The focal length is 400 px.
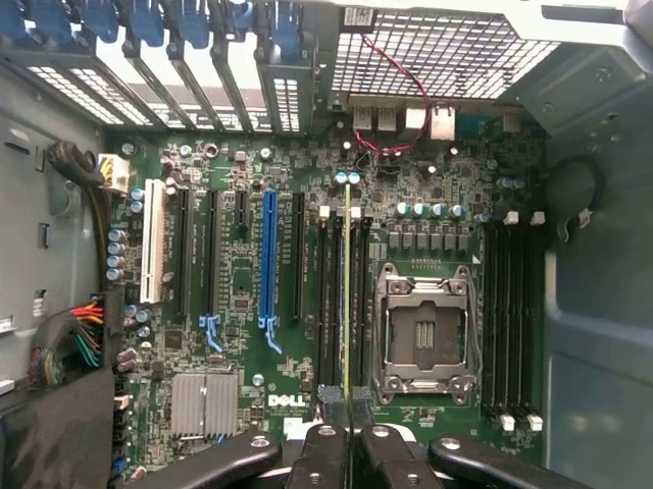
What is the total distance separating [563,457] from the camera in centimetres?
27.8

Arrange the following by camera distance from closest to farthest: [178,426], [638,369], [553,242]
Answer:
1. [638,369]
2. [178,426]
3. [553,242]

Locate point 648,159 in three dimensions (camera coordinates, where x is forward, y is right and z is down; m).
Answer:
(0.216, 0.175, -0.049)

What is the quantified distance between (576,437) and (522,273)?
115 mm

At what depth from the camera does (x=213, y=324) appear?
282 millimetres

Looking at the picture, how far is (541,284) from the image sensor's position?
30.6 centimetres

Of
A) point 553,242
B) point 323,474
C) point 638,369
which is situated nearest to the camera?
point 323,474

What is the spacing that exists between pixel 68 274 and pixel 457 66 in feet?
0.884

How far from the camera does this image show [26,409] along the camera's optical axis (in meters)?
0.183

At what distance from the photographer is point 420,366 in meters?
0.294

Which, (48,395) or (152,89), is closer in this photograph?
(48,395)

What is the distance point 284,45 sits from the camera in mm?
182

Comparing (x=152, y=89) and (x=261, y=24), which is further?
(x=152, y=89)

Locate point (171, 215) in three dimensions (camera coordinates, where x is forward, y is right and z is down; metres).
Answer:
(0.292, -0.112, -0.025)

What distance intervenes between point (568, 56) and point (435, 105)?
86 millimetres

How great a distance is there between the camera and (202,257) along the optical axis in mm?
292

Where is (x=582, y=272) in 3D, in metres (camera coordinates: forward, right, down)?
(0.270, 0.174, 0.016)

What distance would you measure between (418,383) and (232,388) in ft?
0.442

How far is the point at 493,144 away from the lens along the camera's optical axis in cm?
30.7

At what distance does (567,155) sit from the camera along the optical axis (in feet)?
0.922

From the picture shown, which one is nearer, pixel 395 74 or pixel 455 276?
pixel 395 74

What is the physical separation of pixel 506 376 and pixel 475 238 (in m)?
0.106

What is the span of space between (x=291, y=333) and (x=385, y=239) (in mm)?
98
